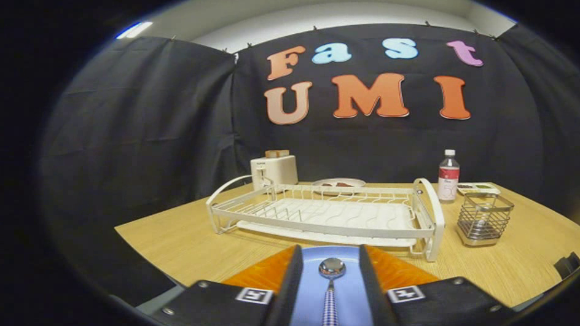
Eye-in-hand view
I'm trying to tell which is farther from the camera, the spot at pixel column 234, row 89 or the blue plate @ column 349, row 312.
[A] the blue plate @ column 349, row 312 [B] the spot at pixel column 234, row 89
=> B
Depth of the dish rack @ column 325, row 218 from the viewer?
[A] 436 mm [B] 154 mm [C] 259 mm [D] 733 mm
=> A
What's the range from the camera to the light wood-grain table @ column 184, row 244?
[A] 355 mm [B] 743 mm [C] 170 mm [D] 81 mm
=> A
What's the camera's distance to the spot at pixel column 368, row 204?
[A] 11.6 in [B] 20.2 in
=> B
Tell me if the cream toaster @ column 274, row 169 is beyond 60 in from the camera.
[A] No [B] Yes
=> A
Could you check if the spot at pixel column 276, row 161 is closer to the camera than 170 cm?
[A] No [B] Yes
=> B
